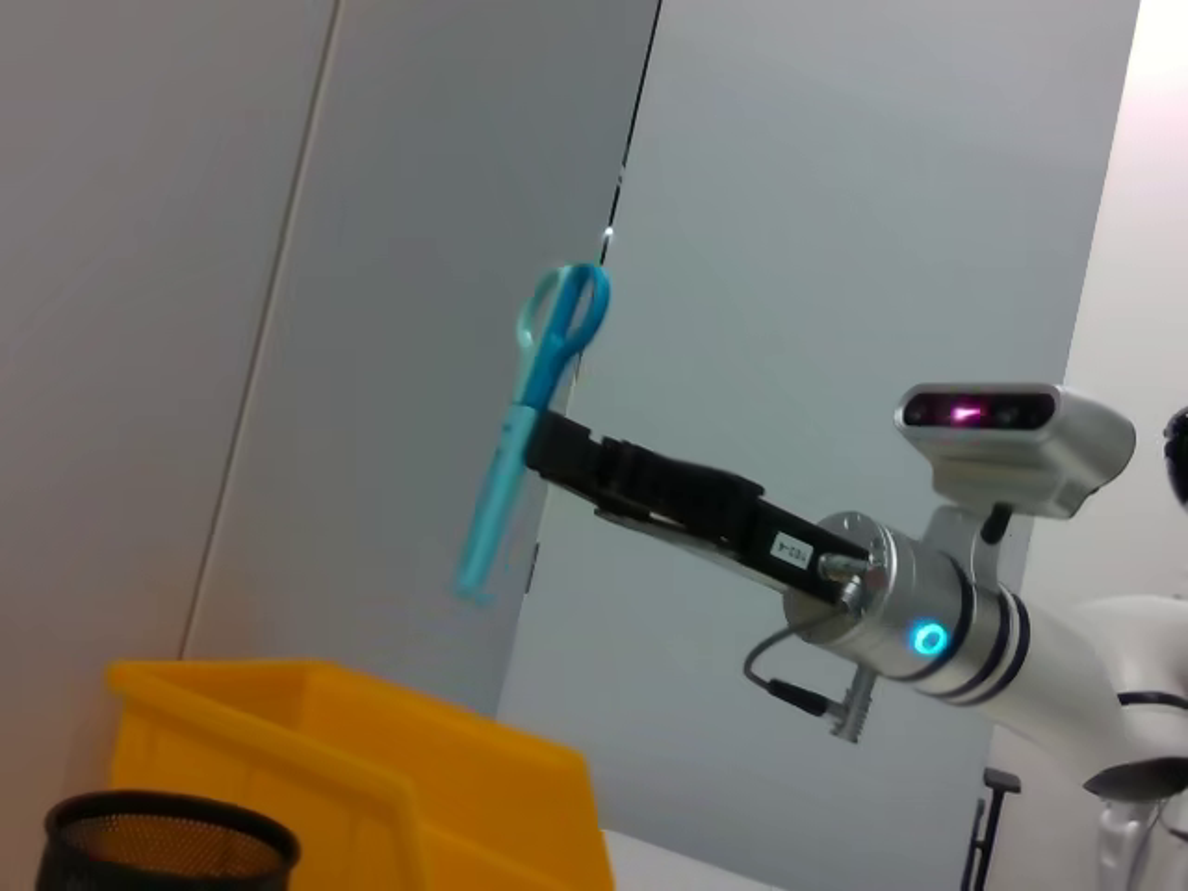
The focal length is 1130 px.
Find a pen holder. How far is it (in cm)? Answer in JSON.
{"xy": [167, 845], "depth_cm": 41.7}
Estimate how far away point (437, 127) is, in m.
0.715
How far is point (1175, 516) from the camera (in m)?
2.451
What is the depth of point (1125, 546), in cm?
247.7
